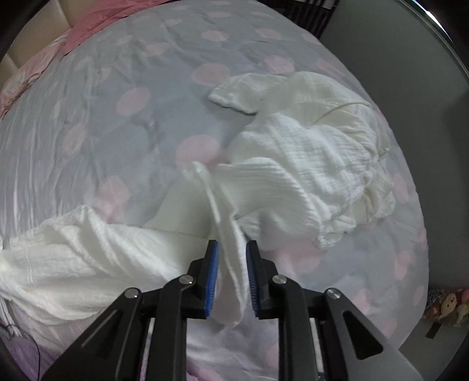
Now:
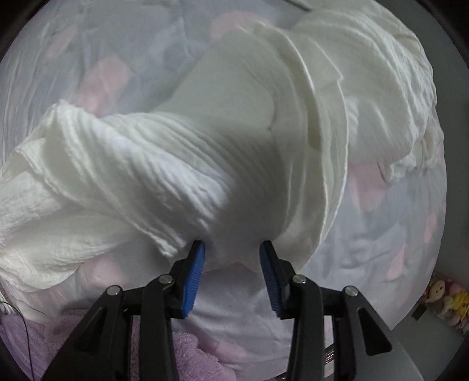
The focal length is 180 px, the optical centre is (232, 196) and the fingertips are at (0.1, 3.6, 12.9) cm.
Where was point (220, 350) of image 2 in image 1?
[201, 375]
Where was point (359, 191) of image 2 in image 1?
[291, 262]
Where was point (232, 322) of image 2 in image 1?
[206, 353]
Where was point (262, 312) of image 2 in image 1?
[227, 346]
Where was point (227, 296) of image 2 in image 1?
[199, 333]
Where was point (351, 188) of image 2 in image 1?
[283, 261]
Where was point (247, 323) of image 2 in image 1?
[218, 353]
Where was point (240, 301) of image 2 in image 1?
[208, 337]
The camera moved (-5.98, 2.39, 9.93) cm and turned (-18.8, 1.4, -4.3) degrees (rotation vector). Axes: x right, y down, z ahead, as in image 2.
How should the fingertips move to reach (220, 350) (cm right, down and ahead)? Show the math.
Match in image 1: (201, 375)
Lens distortion: too large to triangulate
Depth ≈ 15.7 cm
Right of the camera ≈ -1.4 cm
Down from the camera ≈ 18.7 cm
Offset = (right, down, depth) - fingertips = (-1.4, 18.7, 15.7) - (0.1, 3.6, 12.9) = (-1.5, 15.1, 2.8) cm
Between the fingers? no
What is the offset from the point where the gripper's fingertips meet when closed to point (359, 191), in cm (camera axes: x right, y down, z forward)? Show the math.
Match in image 1: (291, 262)
Lens distortion: too large to triangulate
Depth ≈ 15.4 cm
Right of the camera ≈ 13.3 cm
Down from the camera ≈ -0.5 cm
Offset = (right, down, depth) - fingertips = (13.3, -0.5, 15.4) - (0.1, 3.6, 12.9) = (13.2, -4.1, 2.5) cm
Between the fingers? no
